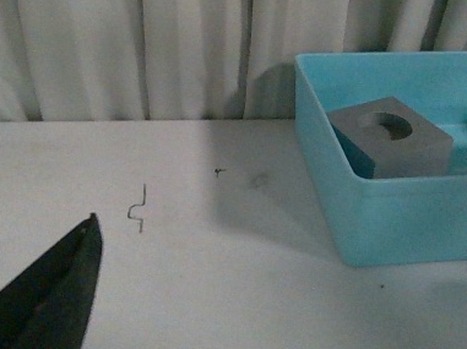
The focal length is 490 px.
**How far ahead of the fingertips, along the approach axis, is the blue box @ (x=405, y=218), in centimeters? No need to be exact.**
22 centimeters

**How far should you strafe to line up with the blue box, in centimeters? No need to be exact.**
right by 13 centimeters

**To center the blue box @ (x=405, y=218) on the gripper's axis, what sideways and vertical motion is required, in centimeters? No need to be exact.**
right by 13 centimeters; down by 19 centimeters

